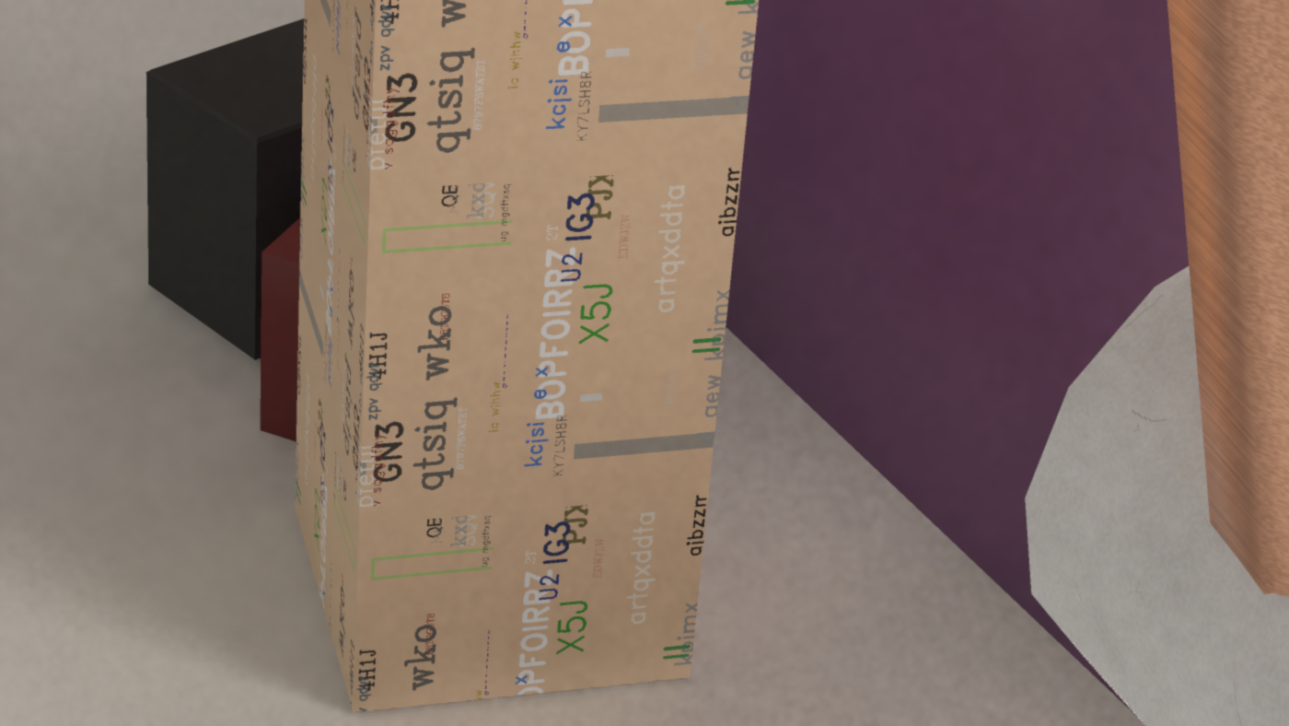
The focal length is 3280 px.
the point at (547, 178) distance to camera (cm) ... 58.4
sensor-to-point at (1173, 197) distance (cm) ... 60.9
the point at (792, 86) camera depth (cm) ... 71.9
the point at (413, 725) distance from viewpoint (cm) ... 63.8
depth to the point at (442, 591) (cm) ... 62.8
